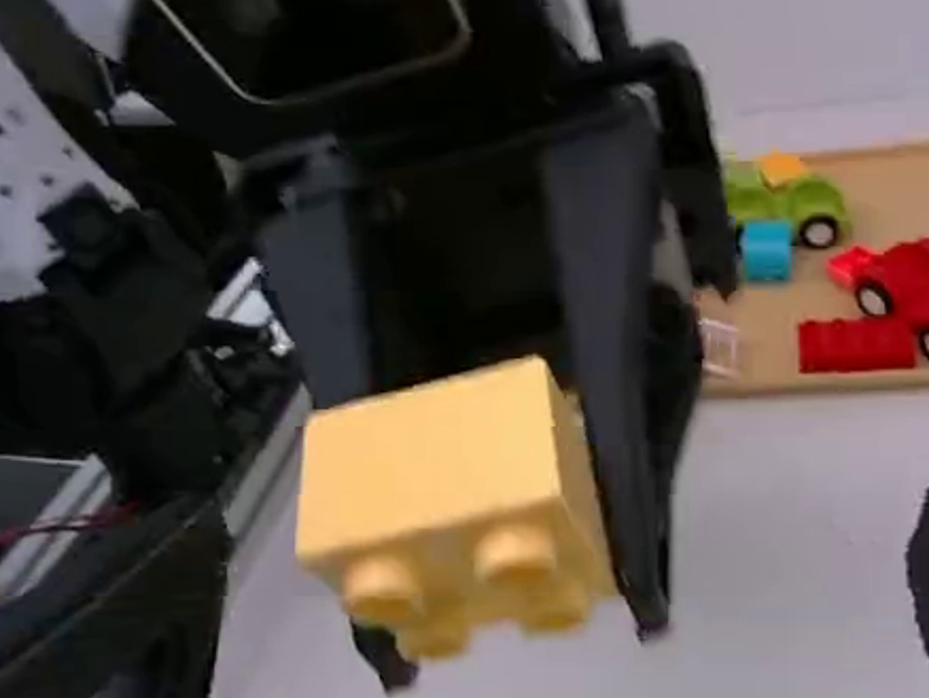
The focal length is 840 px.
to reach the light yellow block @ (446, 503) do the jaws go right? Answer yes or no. no
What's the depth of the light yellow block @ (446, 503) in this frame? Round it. 9 centimeters
